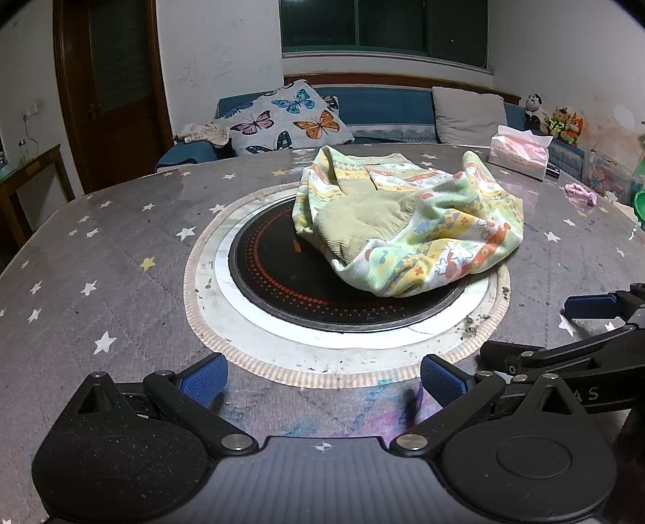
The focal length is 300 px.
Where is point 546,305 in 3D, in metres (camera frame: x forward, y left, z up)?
(0.204, -0.188, -0.019)

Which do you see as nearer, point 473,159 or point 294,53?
point 473,159

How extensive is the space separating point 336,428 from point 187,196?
1.290 feet

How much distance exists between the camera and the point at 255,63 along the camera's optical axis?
147.3 cm

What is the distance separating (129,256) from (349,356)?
0.272 meters

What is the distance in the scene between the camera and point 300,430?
0.488 feet

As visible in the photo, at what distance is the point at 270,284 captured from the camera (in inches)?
9.62

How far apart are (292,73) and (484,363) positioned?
2.019m

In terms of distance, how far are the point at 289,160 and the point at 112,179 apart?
2164mm

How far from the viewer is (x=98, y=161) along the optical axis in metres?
1.666

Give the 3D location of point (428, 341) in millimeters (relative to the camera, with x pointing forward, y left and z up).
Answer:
(193, -70, -39)

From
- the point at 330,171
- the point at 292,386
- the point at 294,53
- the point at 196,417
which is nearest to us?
the point at 196,417

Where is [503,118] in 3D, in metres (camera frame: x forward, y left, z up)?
(1.558, -1.212, 1.126)

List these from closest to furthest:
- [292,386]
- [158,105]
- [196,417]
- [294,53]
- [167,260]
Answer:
[196,417], [292,386], [167,260], [158,105], [294,53]

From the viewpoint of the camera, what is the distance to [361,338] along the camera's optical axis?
0.198 m

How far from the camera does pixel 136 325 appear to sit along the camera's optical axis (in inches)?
8.28

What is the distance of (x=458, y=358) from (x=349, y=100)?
1.809m

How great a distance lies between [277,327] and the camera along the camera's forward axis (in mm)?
208

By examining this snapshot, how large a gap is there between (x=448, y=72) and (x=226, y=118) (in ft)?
6.380

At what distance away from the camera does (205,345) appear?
0.195 metres

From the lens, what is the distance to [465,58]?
6.646 ft

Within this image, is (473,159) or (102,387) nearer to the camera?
(102,387)

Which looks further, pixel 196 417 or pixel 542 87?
pixel 542 87
